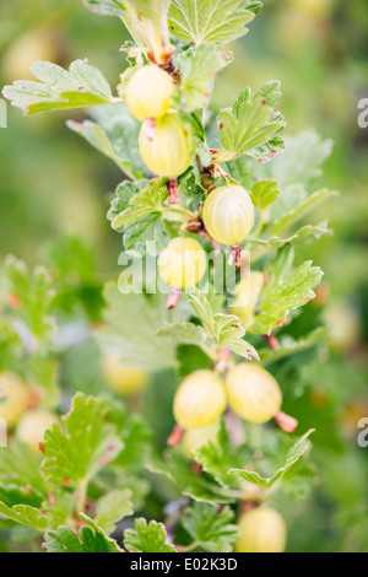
**Question:** Check: the small new leaf @ (80, 443) nearer than 20 centimetres to camera? True or false?
**Answer:** False.

**Question:** Please tell me the depth of pixel (276, 216) as seen from the camera. I need it in cm.
**Answer:** 33

**Question:** In terms of distance to the camera, which is greater: pixel (60, 453) or the gooseberry cluster @ (158, 123)?
**Answer:** pixel (60, 453)

**Question:** Taking pixel (157, 203) as the closer one, how much farther is pixel (65, 298)? I need it in cm.
**Answer:** 12

**Question:** What's the distance to the ripe gooseberry @ (167, 146) from the camera position? I need it in cm.
**Answer:** 27

**Question:** how far the gooseberry cluster @ (158, 123) from the small new leaf @ (80, 443)
I need it in cm.
**Answer:** 11

